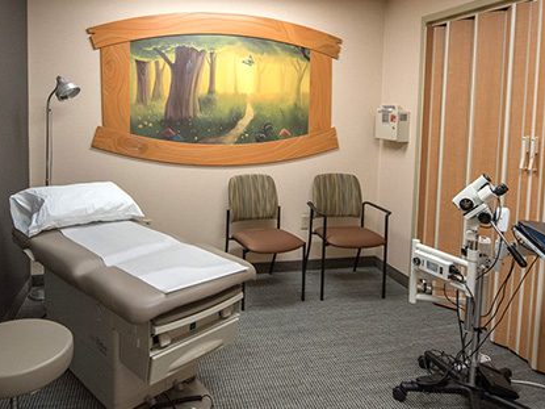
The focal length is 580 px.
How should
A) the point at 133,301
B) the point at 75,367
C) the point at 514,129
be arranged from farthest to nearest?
the point at 514,129 → the point at 75,367 → the point at 133,301

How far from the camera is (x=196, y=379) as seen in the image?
9.22ft

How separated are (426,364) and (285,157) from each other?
2080mm

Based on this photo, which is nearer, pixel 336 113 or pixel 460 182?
pixel 460 182

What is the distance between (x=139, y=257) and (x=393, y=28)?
3016mm

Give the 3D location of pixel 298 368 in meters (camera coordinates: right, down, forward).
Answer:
(0.14, 0.87, 3.04)

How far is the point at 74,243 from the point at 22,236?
381 mm

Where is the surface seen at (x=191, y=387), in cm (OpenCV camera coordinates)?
(-39, 86, 273)

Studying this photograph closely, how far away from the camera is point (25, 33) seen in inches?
152

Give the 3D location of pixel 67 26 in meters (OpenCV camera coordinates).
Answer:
(-1.41, -1.22, 3.99)

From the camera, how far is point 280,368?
3031 millimetres

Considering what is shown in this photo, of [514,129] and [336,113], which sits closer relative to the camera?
[514,129]

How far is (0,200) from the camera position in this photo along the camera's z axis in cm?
329

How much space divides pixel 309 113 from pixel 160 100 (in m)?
1.17

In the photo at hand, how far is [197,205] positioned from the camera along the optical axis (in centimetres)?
442

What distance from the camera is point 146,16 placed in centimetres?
414

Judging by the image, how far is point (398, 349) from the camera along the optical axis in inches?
130

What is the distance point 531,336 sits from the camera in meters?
3.11

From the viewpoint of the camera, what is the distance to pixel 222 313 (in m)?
2.38

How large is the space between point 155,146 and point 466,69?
2.24 m

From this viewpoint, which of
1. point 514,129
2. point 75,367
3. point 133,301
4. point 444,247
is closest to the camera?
point 133,301

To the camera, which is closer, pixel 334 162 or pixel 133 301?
pixel 133 301

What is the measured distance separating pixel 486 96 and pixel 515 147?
0.45m
